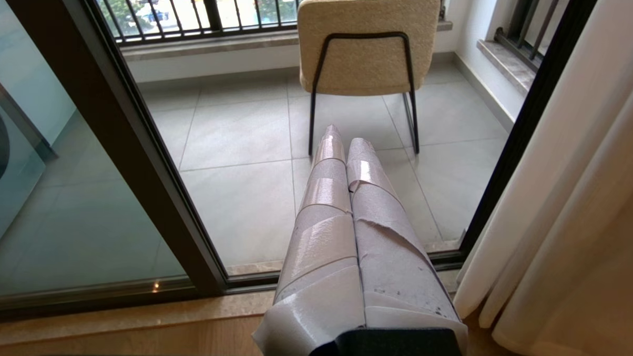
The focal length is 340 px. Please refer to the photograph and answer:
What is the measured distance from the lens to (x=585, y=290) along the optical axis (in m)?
0.73

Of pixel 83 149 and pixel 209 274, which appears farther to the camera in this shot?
pixel 209 274

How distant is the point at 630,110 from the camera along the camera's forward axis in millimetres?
554

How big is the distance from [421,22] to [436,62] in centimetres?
116.8

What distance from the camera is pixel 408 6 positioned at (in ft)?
3.97

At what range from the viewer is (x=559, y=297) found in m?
0.80

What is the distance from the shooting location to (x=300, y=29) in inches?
51.24

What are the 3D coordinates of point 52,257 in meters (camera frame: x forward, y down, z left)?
(1.007, 0.238, 0.792)

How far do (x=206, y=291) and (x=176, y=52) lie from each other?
1.57 m

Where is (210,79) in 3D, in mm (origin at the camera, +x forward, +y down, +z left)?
(2267, -653, 707)

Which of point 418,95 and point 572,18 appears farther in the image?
point 418,95

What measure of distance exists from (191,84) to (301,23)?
125.8 centimetres

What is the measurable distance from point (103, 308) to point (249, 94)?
4.661ft

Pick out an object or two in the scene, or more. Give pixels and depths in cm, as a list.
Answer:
- curtains [583, 196]: 66.3 cm

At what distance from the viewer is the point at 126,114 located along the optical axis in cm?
67.7

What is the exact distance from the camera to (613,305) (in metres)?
0.69

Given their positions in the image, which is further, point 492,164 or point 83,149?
point 492,164

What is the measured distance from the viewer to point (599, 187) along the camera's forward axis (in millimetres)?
633
